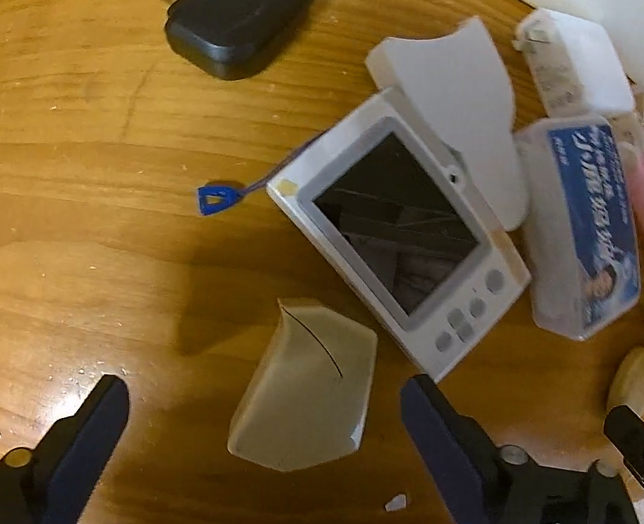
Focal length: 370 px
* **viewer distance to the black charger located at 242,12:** 0.119 m
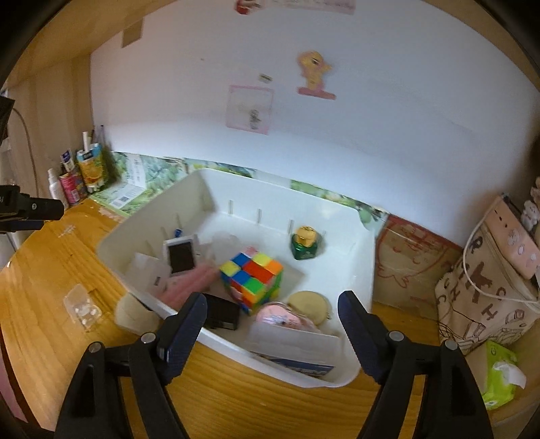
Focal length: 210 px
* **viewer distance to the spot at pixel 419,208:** 0.253 m
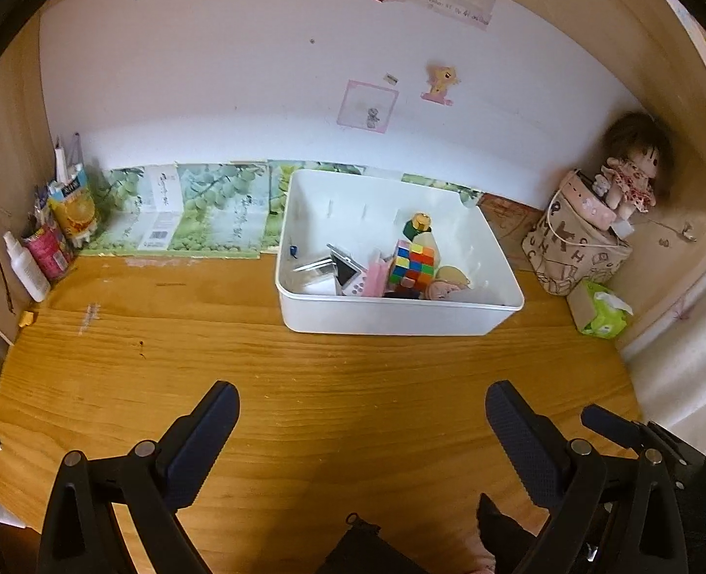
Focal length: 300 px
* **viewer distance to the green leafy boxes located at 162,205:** 0.446 m
